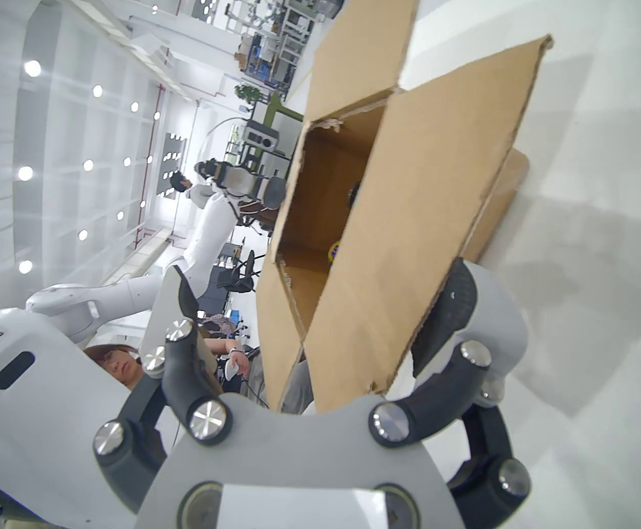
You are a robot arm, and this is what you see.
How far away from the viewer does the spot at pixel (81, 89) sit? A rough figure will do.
362 centimetres, roughly.
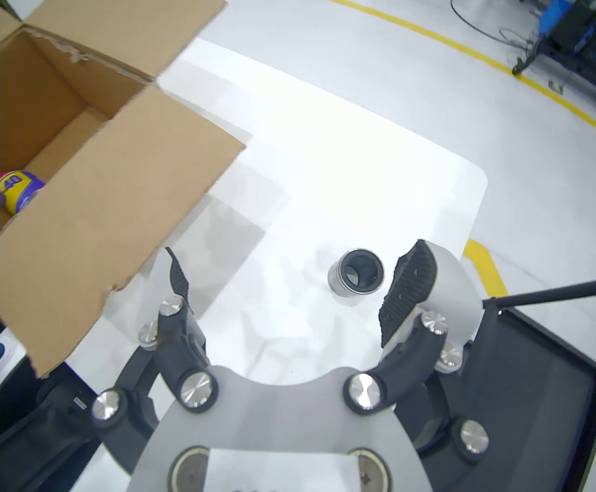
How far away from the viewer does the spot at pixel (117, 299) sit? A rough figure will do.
30 centimetres, roughly.
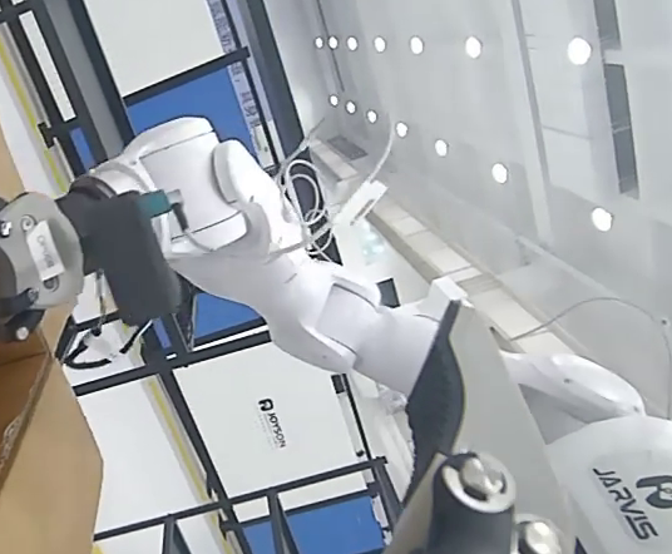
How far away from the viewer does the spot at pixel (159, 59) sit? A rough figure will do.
293 centimetres, roughly.
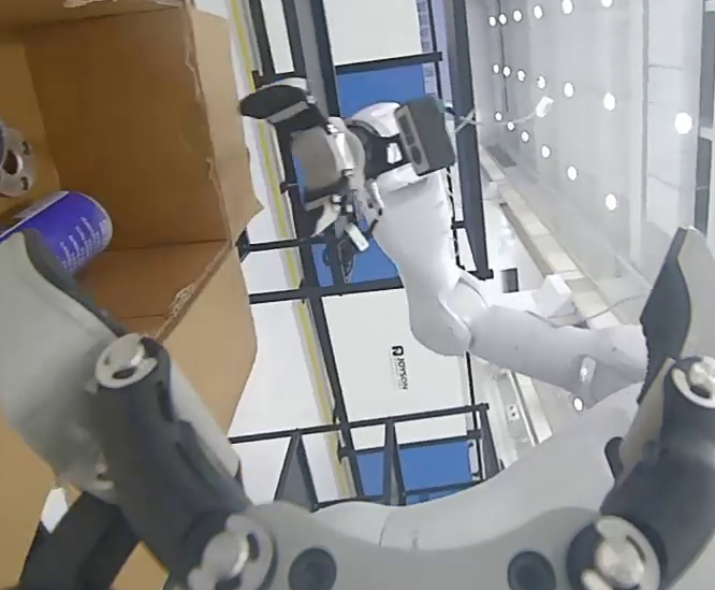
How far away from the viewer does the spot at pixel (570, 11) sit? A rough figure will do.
514 centimetres, roughly.
